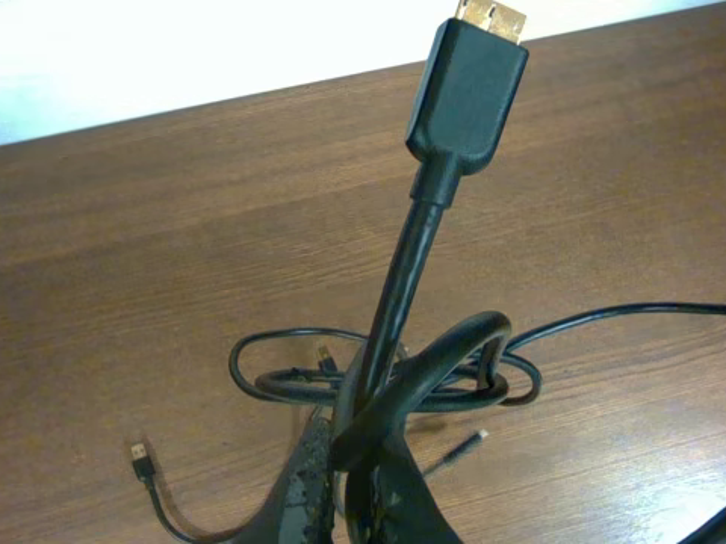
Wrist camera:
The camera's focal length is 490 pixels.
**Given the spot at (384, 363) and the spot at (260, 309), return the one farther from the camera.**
spot at (260, 309)

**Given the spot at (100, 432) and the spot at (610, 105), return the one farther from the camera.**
spot at (610, 105)

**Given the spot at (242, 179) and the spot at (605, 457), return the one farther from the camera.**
spot at (242, 179)

